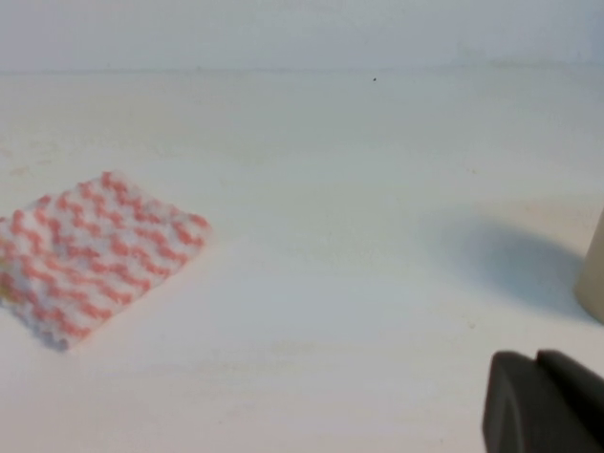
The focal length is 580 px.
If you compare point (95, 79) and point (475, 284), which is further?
point (95, 79)

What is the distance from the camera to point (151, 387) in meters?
0.277

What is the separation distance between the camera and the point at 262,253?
14.26 inches

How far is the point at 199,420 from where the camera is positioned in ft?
0.872

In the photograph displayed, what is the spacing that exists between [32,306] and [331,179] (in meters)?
0.223

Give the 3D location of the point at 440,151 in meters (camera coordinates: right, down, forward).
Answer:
(0.113, -0.061, 0.475)

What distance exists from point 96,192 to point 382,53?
0.343 metres

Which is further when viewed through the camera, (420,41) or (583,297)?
(420,41)

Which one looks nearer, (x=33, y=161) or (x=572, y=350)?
(x=572, y=350)

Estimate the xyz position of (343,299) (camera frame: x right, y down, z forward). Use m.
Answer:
(0.024, 0.043, 0.334)

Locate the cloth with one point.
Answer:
(87, 248)

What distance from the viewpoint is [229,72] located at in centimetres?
55.5

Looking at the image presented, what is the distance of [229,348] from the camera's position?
0.982 ft

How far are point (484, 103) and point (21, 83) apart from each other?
0.415m

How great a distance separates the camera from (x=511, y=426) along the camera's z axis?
0.096m

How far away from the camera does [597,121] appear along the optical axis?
0.533 meters

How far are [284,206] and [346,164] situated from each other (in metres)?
0.077

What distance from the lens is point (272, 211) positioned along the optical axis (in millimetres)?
397
